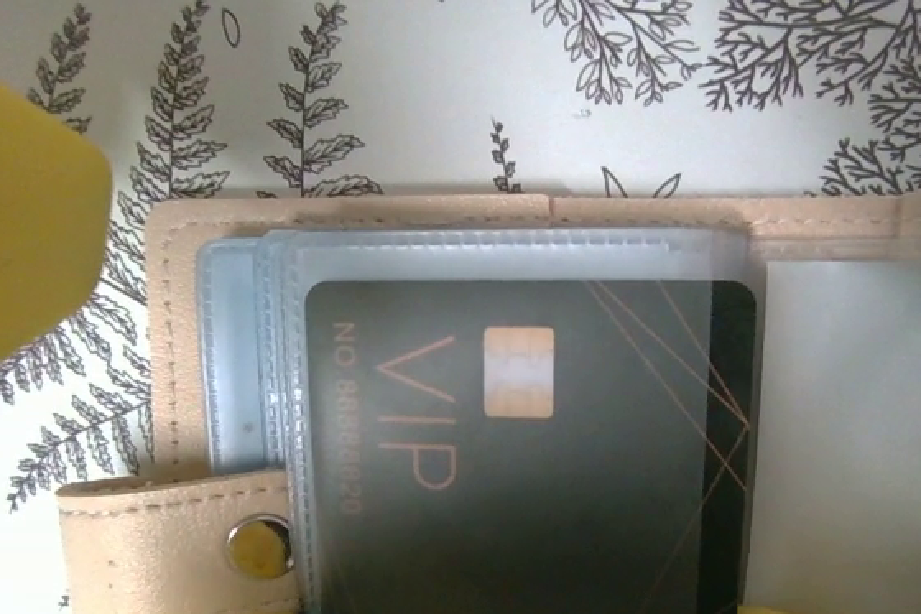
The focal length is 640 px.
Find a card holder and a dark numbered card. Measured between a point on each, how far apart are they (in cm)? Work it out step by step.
Card holder: at (150, 568), depth ≈ 8.7 cm
Dark numbered card: at (530, 445), depth ≈ 7.8 cm
Difference across the image ≈ 5.4 cm
Depth difference = 8.7 - 7.8 = 0.9 cm
Straight-line distance = √(difference across the image² + depth difference²) = √(5.4² + 0.9²) = 5.5 cm
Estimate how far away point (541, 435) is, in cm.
7.8
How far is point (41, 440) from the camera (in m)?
0.102
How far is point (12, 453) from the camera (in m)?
0.102
